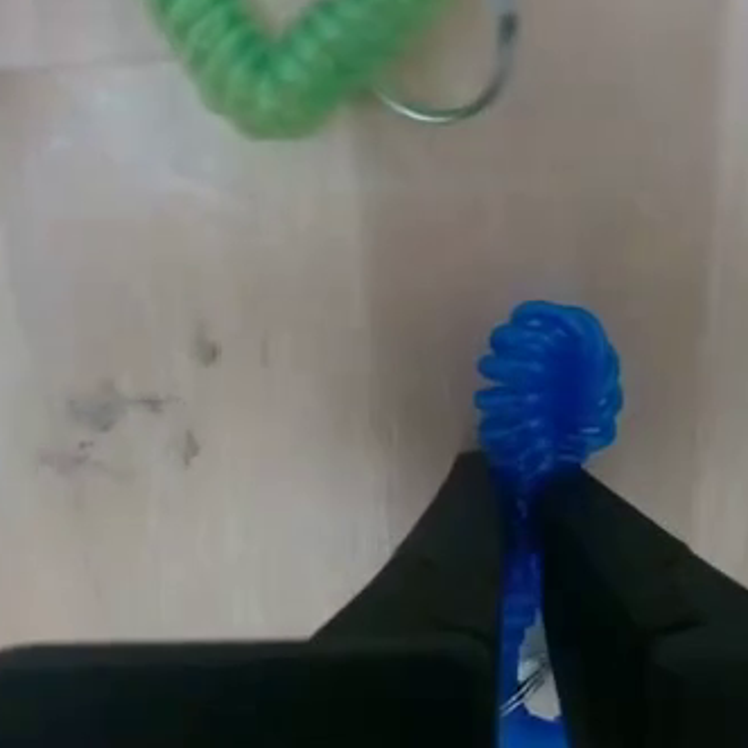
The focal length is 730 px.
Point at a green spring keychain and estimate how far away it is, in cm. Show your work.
Pixel: (279, 82)
Opposite edges: (168, 38), (514, 38)
Size in pixels = 514 − 168 = 346 px
Actual size ≈ 4.2 cm
Depth = focal length × actual size / size in pixels = 730 × 4.2 / 346 = 8.9 cm
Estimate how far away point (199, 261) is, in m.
0.100
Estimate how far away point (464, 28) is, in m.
0.092
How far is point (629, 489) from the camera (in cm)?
11.4
